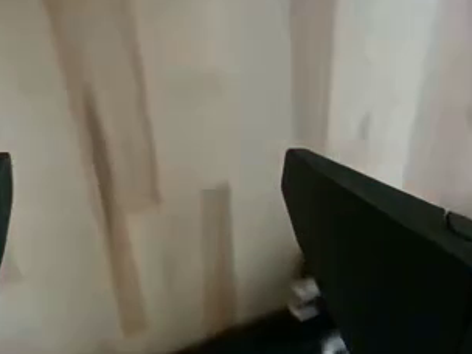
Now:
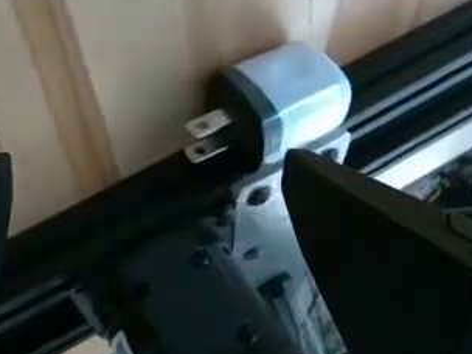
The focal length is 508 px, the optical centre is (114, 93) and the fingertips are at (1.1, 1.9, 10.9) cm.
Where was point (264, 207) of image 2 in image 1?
out of view
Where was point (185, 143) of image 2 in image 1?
[288, 298]
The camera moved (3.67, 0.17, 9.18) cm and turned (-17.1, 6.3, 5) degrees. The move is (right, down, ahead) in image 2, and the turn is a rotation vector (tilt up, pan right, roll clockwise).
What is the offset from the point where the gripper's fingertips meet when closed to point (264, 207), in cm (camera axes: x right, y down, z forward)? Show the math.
Match in image 1: out of view, so can't triangulate
Depth by eye ≈ 19.3 cm
Right of the camera = (x − centre x) × depth ÷ focal length = (264 − 114) × 19.3 ÷ 508 = 5.7 cm
Down from the camera = (y − centre y) × depth ÷ focal length = (207 − 93) × 19.3 ÷ 508 = 4.3 cm
From the fingertips = (right, down, depth) − fingertips = (5.7, 4.3, 19.3) − (1.1, 1.9, 10.9) = (4.6, 2.4, 8.4) cm
Between the fingers? no
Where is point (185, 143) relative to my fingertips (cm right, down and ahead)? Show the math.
Match in image 1: (288, 298)
Lens distortion: small
Without the rotation = (288, 298) rotated by (17.1, -6.3, -5) degrees = (227, 121)
Disparity in x = 227 − 185 = 42 px
Pixels from centre = 227 − 114 = 113 px
Depth = (focal length × move right − pixels from centre × move ahead) ÷ disparity = (508 × 3.67 − 113 × 9.18) ÷ 42 = (1864.36 − 1037.34) ÷ 42 = 827.02 ÷ 42 = 19.7 cm
Right of the camera = (x − centre x) × depth ÷ focal length = (185 − 114) × 19.7 ÷ 508 = 2.8 cm
Down from the camera = (y − centre y) × depth ÷ focal length = (143 − 93) × 19.7 ÷ 508 = 1.9 cm
From the fingertips = (right, down, depth) − fingertips = (2.8, 1.9, 19.7) − (1.1, 1.9, 10.9) = (1.7, 0.0, 8.8) cm
Between the fingers? no
